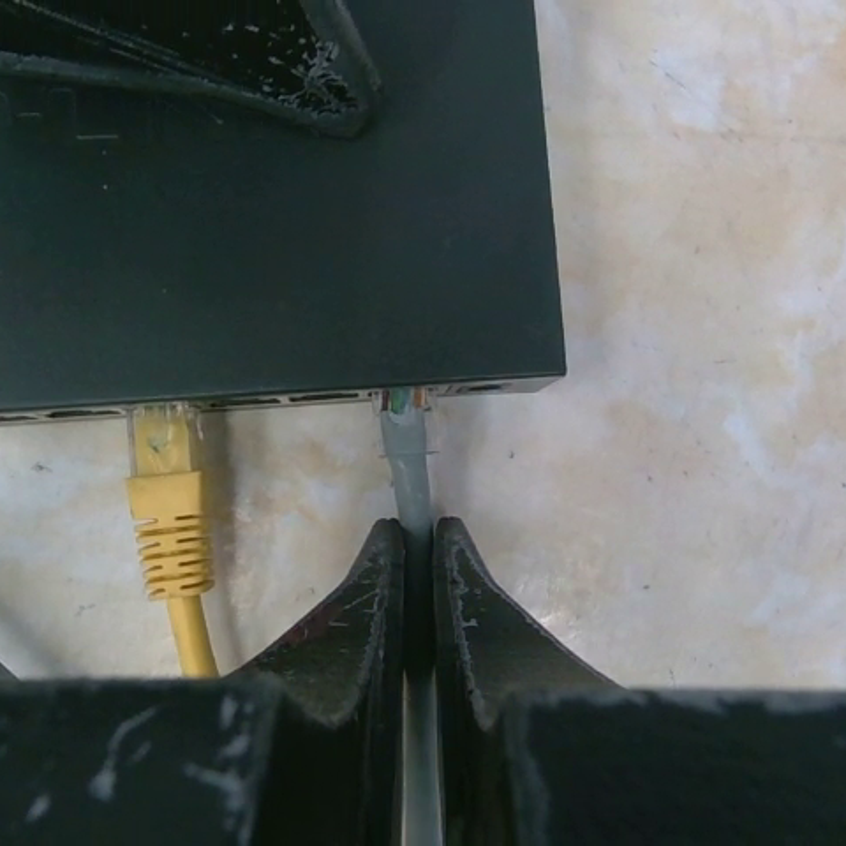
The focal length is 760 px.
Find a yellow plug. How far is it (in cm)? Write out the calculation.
Position in the image: (173, 538)
Opposite edges: (138, 545), (208, 538)
Size in the image = √((208 - 138)² + (545 - 538)²) = 70 px
Actual size ≈ 1.2 cm
Depth = focal length × actual size / size in the image = 760 × 1.2 / 70 = 13.0 cm
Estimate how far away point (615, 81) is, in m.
0.165
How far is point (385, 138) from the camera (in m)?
0.133
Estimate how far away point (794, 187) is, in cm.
16.7
